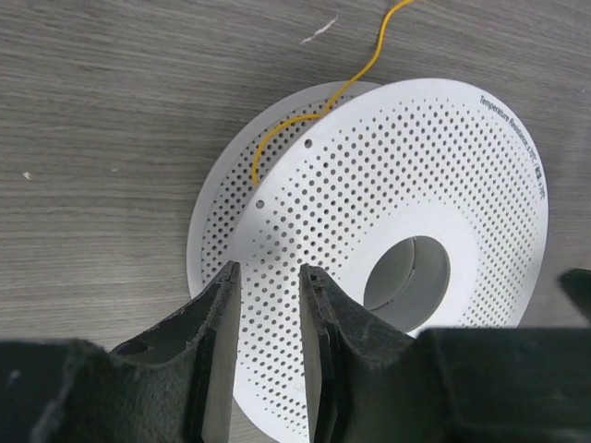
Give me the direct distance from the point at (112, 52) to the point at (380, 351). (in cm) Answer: 17.2
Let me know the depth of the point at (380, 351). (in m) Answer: 0.070
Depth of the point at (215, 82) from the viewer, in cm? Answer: 19.6
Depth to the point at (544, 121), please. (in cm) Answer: 30.6
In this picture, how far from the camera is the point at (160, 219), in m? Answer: 0.203
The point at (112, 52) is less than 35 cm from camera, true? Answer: Yes
